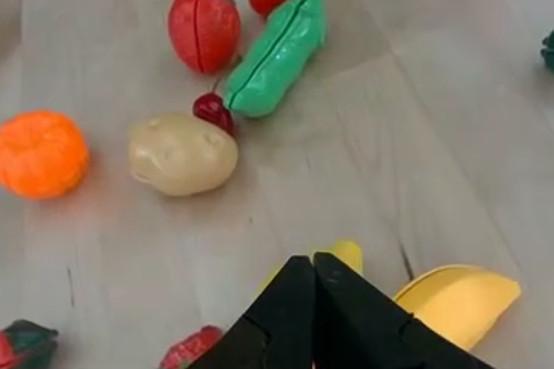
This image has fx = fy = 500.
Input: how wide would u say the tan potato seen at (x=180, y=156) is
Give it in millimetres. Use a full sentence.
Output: For the tan potato seen at (x=180, y=156), the width is 55 millimetres.
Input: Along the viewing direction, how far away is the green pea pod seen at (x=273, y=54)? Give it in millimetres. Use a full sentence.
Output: Measured from the camera, the green pea pod seen at (x=273, y=54) is 263 millimetres away.
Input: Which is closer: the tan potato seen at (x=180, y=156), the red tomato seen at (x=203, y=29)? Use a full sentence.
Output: Of the tan potato seen at (x=180, y=156) and the red tomato seen at (x=203, y=29), nearest the camera position is the tan potato.
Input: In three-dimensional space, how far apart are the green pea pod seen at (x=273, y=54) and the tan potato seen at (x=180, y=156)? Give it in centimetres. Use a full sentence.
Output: The distance separating the green pea pod seen at (x=273, y=54) and the tan potato seen at (x=180, y=156) is roughly 7.4 centimetres.
